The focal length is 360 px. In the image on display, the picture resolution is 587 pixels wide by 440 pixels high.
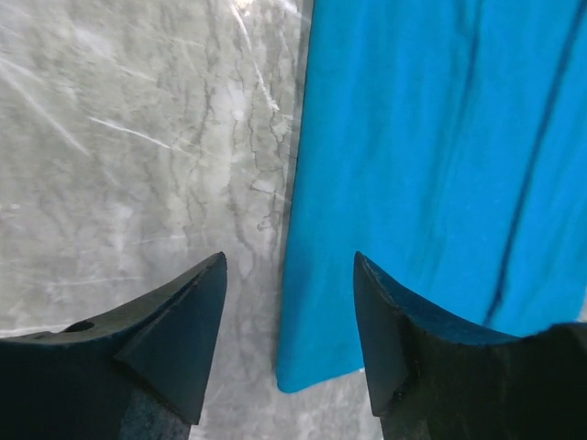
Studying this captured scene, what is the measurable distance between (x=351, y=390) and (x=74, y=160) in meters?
0.22

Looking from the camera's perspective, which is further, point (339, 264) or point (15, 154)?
point (339, 264)

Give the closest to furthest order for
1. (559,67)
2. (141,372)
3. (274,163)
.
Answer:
(141,372) < (274,163) < (559,67)

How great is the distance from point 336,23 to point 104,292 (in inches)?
6.34

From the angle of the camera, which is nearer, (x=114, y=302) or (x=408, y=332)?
(x=408, y=332)

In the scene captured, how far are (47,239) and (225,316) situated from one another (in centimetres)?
9.1

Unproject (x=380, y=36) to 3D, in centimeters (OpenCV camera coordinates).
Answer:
(3.6, -8.3, 16.2)

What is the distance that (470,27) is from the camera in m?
0.17

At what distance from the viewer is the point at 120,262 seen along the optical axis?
16.5 centimetres

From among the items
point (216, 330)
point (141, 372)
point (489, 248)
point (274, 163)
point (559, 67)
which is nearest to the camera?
point (141, 372)

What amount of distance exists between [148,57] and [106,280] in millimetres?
101

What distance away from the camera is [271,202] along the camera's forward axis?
17.8 centimetres

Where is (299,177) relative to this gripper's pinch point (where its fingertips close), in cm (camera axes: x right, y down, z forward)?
(0.5, -3.8, 2.6)

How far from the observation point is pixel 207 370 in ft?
0.40

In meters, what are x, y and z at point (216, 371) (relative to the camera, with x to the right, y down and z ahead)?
(-0.048, 0.088, 0.207)

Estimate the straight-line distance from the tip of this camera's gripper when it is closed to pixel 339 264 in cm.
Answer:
6.0

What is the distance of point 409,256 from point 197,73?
0.502 ft

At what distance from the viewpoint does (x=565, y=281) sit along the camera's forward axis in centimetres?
27.8

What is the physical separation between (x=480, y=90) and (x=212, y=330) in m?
0.18

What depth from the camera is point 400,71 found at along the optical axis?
0.562ft

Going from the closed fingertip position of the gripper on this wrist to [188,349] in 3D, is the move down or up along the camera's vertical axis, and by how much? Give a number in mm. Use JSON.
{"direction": "down", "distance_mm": 18}

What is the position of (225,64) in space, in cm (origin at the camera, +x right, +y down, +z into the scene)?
(-3.1, -6.3, 14.8)

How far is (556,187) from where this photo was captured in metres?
0.23

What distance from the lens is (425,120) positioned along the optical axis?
186 millimetres

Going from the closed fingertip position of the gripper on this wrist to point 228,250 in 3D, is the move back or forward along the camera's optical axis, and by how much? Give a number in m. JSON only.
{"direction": "forward", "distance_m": 0.031}

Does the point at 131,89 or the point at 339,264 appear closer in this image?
the point at 131,89

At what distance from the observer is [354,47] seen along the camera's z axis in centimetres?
16.0
